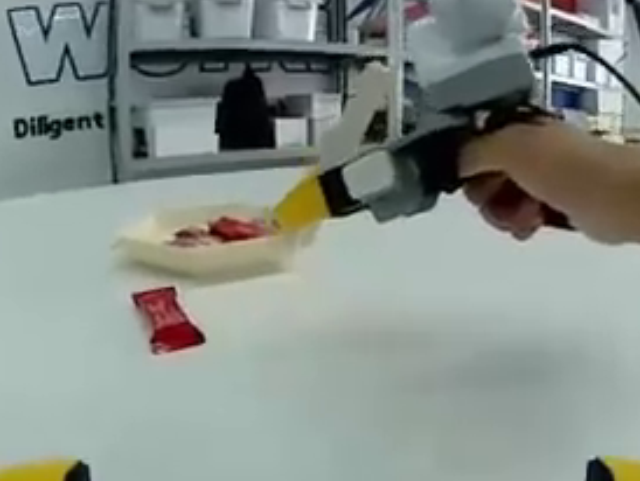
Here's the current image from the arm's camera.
1. Determine whether point x=561, y=386 is located at a distance greater than 500 mm from the camera.
Nope.
2. So how far is point x=342, y=57 from point x=202, y=1 in mm? Number only.
1046
3. Looking from the camera, how much further away is point x=342, y=57 than point x=519, y=451 in mm? Number only.
2701
